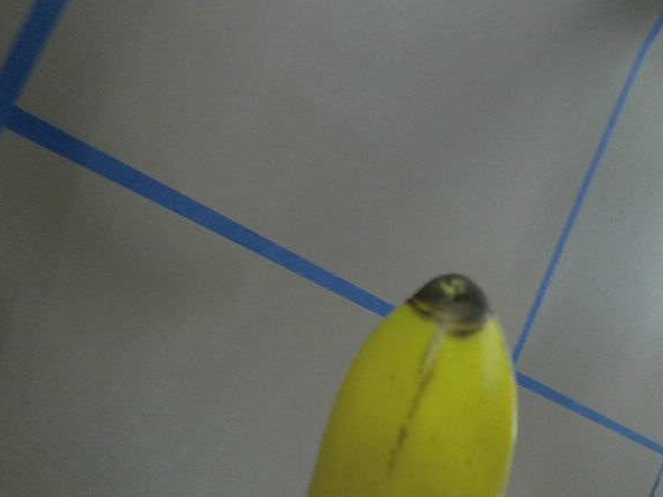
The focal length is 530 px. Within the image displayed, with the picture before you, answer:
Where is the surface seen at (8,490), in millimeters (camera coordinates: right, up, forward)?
(-152, -114, 250)

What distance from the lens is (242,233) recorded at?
29.1 centimetres

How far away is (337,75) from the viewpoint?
0.999 feet

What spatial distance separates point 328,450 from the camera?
0.145m

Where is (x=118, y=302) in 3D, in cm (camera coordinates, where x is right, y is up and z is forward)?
(-10.5, -2.6, 26.1)

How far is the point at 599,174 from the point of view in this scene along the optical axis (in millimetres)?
470

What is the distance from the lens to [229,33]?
10.44 inches

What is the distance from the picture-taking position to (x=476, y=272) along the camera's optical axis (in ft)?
1.325

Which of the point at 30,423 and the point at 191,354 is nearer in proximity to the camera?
the point at 30,423

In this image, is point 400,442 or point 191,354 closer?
point 400,442

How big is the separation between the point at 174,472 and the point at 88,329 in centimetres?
9.9

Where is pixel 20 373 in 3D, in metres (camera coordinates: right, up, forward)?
(-0.143, -0.057, 0.243)

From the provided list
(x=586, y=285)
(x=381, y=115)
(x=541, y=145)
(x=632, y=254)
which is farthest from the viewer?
(x=632, y=254)

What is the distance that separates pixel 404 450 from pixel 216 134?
0.193 m

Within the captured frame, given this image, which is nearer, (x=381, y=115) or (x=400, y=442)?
(x=400, y=442)

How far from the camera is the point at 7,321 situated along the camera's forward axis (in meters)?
0.236

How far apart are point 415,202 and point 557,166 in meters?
0.155

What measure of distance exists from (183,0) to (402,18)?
0.446 ft

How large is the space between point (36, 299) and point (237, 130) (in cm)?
12.6

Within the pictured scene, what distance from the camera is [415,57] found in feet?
1.092

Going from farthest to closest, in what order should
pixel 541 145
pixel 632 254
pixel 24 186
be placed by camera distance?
1. pixel 632 254
2. pixel 541 145
3. pixel 24 186

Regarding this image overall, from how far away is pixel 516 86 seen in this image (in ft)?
1.276

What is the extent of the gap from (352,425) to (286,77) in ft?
0.671
